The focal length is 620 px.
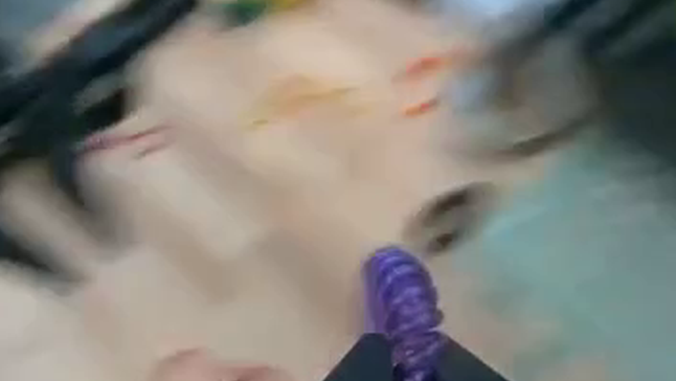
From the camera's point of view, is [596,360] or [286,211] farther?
[286,211]

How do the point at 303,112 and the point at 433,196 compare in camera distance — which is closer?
the point at 433,196

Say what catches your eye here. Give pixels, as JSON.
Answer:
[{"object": "purple band", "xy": [405, 364]}]

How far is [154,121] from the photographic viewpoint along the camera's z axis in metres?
0.606

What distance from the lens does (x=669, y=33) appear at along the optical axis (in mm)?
252

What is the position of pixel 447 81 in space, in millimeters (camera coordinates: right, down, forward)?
(89, -87, 512)

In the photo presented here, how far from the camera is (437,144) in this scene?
18.66 inches

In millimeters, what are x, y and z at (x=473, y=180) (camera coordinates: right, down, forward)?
(97, -6, 443)

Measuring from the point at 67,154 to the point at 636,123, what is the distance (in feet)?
0.774

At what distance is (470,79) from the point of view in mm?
487

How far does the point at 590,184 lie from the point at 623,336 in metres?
0.110

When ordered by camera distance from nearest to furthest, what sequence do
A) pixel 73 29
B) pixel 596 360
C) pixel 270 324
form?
pixel 596 360 → pixel 270 324 → pixel 73 29

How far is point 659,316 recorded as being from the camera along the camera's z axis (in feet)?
1.122

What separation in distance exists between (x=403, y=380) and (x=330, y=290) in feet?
1.112

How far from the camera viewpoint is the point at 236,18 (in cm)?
65.5

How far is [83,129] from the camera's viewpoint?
0.982 ft

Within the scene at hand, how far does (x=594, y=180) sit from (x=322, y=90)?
24.7 centimetres

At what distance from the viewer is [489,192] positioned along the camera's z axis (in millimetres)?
432
